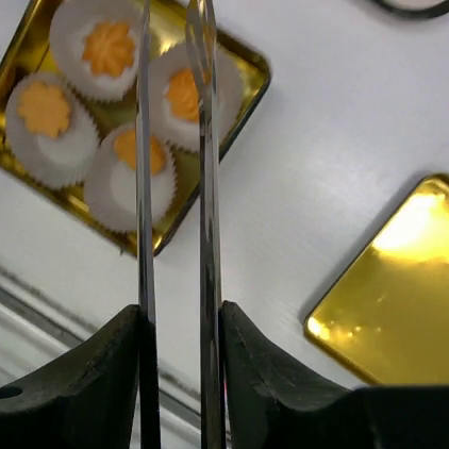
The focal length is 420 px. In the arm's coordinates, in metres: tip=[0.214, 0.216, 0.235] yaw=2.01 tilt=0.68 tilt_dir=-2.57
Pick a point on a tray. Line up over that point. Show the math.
Tray: at (28, 55)
Going straight down, the gripper lands at: (219, 231)
Gap right in the image ≈ -0.143 m
Gap up in the image ≈ 0.139 m
Image right, in the arm's axes = (cos(yaw), sin(yaw)) = (cos(2.01), sin(2.01)) = (-0.425, 0.905)
Image up, in the arm's axes = (-sin(yaw), cos(yaw)) = (-0.905, -0.425)
Move = gap right × image right + gap up × image up = -0.143 × (-0.425, 0.905) + 0.139 × (-0.905, -0.425) = (-0.065, -0.188) m
New position = tip + move = (0.214, 0.216) + (-0.065, -0.188) = (0.149, 0.028) m
Distance to move = √((-0.065)² + (-0.188)²) = 0.199 m
Lined up before the move (within 0.02 m)? 0.199 ≥ 0.02, so no
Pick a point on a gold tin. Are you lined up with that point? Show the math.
Gold tin: at (432, 308)
Going straight down, the gripper lands at: (219, 231)
Gap right in the image ≈ 0.179 m
Gap up in the image ≈ -0.065 m
Image right, in the arm's axes = (cos(yaw), sin(yaw)) = (cos(2.01), sin(2.01)) = (-0.425, 0.905)
Image up, in the arm's axes = (-sin(yaw), cos(yaw)) = (-0.905, -0.425)
Move = gap right × image right + gap up × image up = 0.179 × (-0.425, 0.905) + (-0.065) × (-0.905, -0.425) = (-0.017, 0.190) m
New position = tip + move = (0.214, 0.216) + (-0.017, 0.190) = (0.197, 0.406) m
Distance to move = √((-0.017)² + 0.190²) = 0.191 m
Lined up (within 0.02 m)? 0.191 ≥ 0.02, so no
